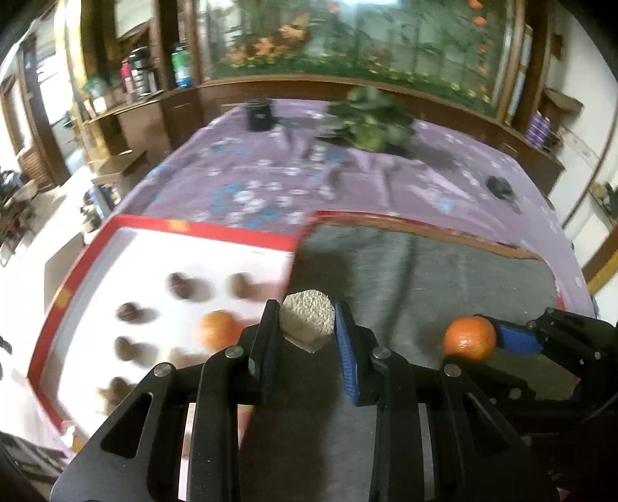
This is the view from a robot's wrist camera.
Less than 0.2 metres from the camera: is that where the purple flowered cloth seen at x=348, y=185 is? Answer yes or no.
No
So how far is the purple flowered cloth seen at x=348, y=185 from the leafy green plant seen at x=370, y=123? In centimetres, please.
They're about 13.3 centimetres apart.
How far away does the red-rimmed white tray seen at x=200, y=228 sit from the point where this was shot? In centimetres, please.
Around 23.0 centimetres.
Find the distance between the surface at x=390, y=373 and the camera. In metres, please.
The depth is 0.068 metres.
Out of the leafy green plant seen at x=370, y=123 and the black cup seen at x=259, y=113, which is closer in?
The leafy green plant, by the look of it.
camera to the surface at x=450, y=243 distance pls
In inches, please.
Approximately 9.8 inches.
